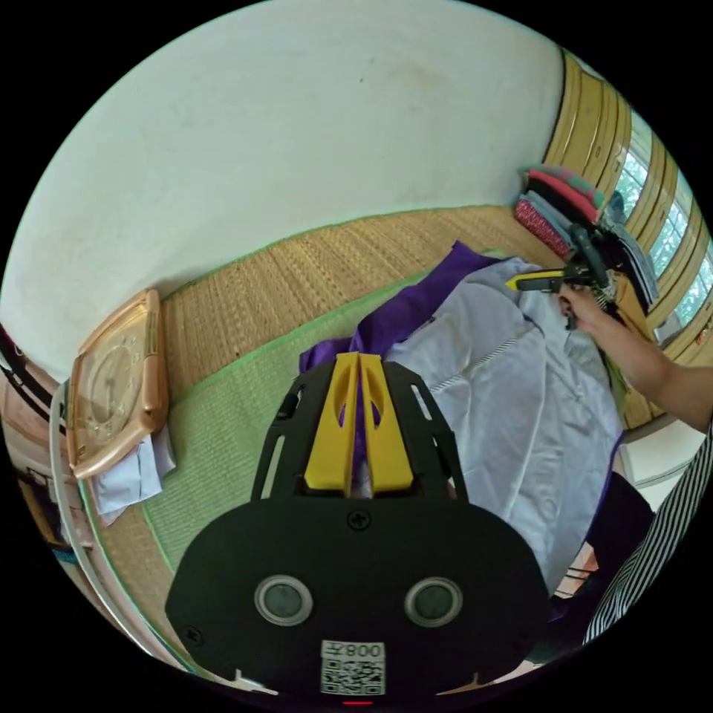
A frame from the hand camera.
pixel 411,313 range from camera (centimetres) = 36
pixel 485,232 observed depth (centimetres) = 60
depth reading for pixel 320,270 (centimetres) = 43
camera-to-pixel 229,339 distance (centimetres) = 35
